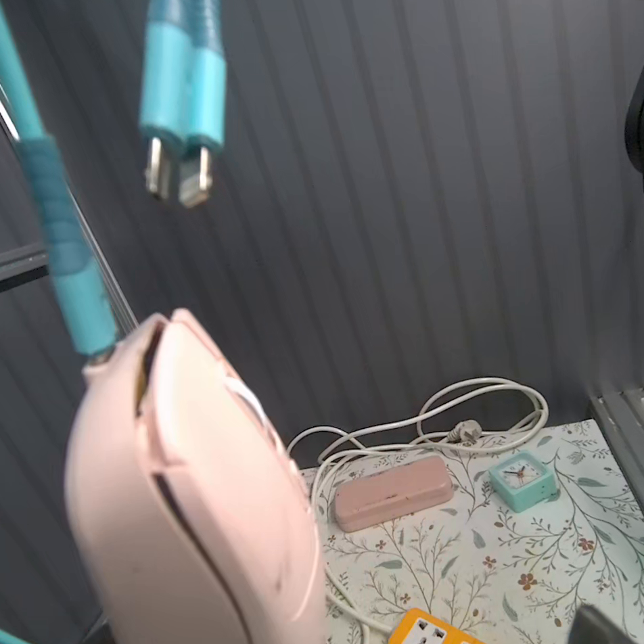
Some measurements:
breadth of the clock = 73mm
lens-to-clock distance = 562mm
